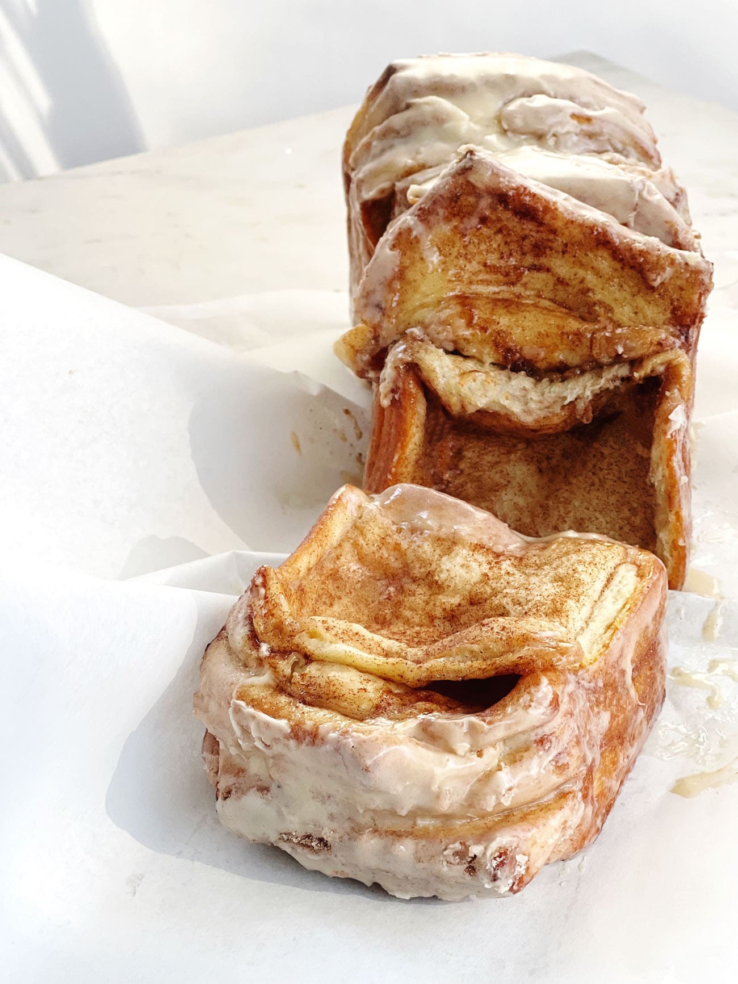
The surface at (687, 608) and the glazed bread slice at (431, 694) are 13 cm apart.
The surface at (666, 806) and the surface at (184, 532) are 22 cm apart.
The surface at (184, 532) sits 64 cm from the camera.
Relative to the camera, the glazed bread slice at (431, 694) sits at a depth of 48 cm.
